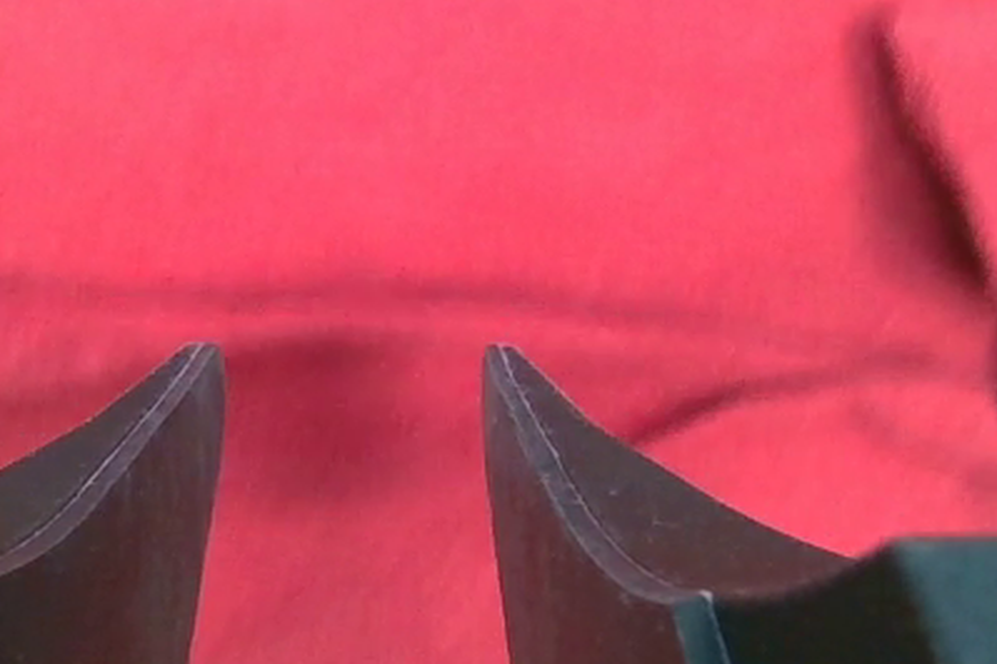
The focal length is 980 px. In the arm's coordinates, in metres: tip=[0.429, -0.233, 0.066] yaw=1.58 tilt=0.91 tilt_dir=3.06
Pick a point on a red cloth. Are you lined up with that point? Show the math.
Red cloth: at (371, 26)
Spot straight below the gripper: (333, 351)
Offset right in the picture ~ 0.008 m
Offset up in the picture ~ 0.065 m
Picture right, in the arm's axes = (cos(yaw), sin(yaw)) = (cos(1.58), sin(1.58)) = (-0.009, 1.000)
Picture up, in the arm's axes = (-sin(yaw), cos(yaw)) = (-1.000, -0.009)
Move = offset right * picture right + offset up * picture up = 0.008 * (-0.009, 1.000) + 0.065 * (-1.000, -0.009) = (-0.065, 0.007) m
Goal = tip + move = (0.429, -0.233) + (-0.065, 0.007) = (0.364, -0.226) m
Length of the move = sqrt((-0.065)**2 + 0.007**2) = 0.065 m
Lined up (within 0.02 m)? 0.065 >= 0.02, so no
